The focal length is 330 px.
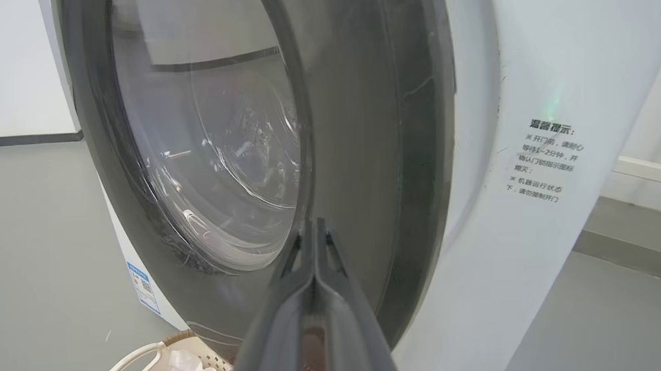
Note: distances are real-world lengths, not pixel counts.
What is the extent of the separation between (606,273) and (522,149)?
90.5 centimetres

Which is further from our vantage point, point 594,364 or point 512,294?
point 594,364

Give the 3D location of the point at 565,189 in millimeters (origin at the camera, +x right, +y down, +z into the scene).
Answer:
(144, 2, 211)

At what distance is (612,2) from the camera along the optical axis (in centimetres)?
17.0

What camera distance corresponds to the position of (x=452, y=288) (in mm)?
282

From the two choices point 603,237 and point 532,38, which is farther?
point 603,237

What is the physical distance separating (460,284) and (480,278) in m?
0.018

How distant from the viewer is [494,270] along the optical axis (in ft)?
0.842

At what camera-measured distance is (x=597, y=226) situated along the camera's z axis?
958 mm

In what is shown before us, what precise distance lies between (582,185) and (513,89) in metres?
0.072

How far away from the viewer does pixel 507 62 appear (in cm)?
21.7

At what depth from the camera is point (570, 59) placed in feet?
0.617

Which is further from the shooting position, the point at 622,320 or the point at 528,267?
the point at 622,320

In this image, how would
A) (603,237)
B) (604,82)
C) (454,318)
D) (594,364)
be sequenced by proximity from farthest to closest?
(603,237) > (594,364) > (454,318) > (604,82)

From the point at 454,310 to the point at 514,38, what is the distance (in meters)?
0.212

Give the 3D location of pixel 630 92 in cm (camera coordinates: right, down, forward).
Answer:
(15.6, -4.8, 18.0)

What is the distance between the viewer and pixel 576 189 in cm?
20.8

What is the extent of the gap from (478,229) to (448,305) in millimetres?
79

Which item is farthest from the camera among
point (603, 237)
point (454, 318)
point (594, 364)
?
point (603, 237)

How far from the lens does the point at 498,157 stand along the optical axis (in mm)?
238

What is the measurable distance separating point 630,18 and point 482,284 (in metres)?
0.190

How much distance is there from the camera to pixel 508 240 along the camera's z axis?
0.793 feet

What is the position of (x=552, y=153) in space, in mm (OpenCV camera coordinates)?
(134, -19, 208)
